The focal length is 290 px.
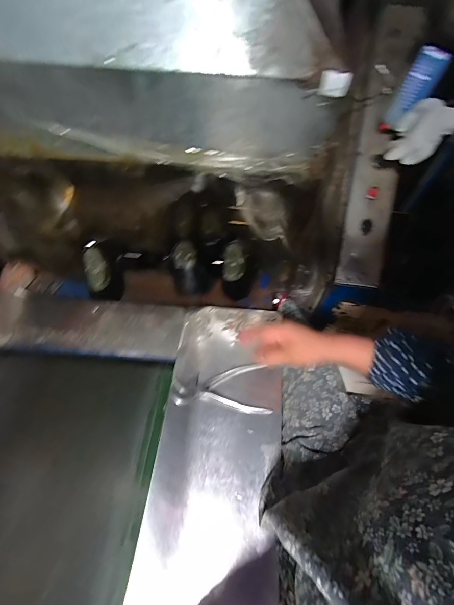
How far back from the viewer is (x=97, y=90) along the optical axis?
0.431 m

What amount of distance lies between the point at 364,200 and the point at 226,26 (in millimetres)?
635

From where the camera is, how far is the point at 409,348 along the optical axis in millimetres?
401

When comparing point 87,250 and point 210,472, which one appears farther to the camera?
point 87,250

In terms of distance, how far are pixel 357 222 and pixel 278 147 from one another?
0.507 meters

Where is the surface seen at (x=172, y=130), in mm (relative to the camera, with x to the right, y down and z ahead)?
(-82, -264, 464)

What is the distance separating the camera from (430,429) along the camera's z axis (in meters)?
0.319

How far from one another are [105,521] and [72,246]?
2.018 ft

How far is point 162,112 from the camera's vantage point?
1.451 ft

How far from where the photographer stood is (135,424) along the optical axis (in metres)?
0.757

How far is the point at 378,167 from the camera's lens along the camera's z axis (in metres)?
0.836

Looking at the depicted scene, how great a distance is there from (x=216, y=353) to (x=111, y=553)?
0.429 metres

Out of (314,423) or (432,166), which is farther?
(432,166)

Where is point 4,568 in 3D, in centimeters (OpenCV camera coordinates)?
(-37.2, 45.0, 50.0)

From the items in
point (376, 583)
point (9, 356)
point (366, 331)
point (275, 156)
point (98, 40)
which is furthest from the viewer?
point (366, 331)

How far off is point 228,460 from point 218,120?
55.9cm

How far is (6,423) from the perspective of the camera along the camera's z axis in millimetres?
656

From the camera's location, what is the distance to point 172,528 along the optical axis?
1.508 feet

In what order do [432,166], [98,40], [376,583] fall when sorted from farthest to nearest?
1. [432,166]
2. [98,40]
3. [376,583]

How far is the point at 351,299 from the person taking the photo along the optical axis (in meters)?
0.954

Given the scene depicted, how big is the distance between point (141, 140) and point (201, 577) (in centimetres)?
68.0

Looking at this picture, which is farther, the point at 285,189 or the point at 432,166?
the point at 432,166

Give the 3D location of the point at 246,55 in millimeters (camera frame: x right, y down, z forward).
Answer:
(27, -311, 377)
